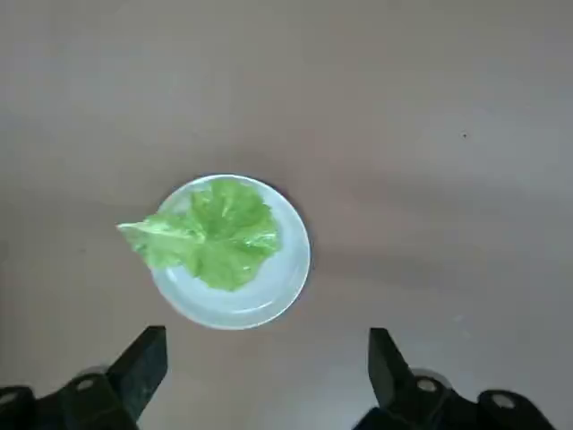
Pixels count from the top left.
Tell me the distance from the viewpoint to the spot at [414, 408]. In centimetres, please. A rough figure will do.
9 centimetres
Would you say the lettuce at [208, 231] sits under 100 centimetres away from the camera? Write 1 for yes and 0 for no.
1
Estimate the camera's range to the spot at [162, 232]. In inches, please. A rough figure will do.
15 inches
